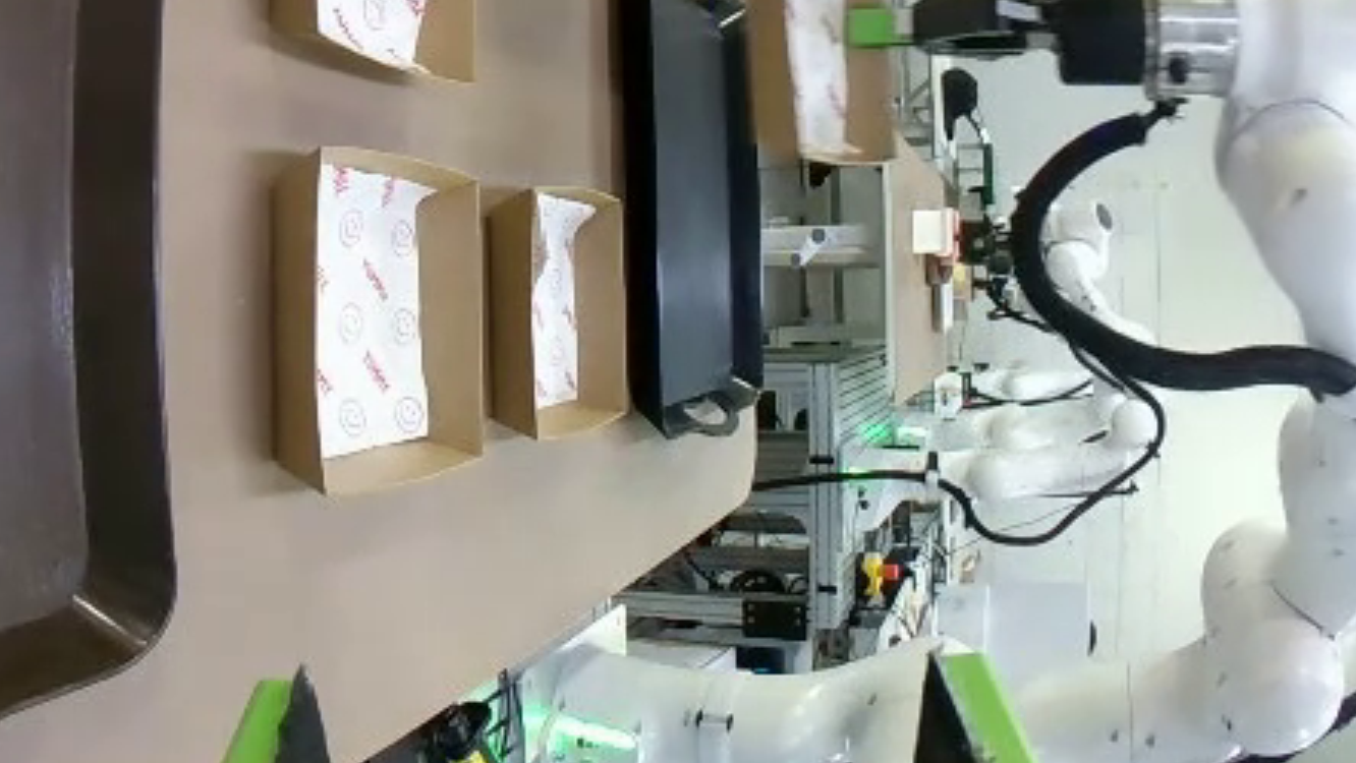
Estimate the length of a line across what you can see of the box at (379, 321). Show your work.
Real span ≈ 15.7 cm
Opposite edges: (377, 153), (381, 486)
Span in the image = √((381 - 377)² + (486 - 153)²) = 333 px
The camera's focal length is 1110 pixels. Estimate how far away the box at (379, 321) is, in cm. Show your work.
Depth = focal length × real span / span in the image = 1110 × 15.7 / 333 = 52.3 cm
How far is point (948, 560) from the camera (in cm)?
299.4
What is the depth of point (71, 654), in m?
0.320
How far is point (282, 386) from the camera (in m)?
0.453
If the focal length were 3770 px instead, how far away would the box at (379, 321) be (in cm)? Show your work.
Depth = focal length × real span / span in the image = 3770 × 15.7 / 333 = 177.7 cm
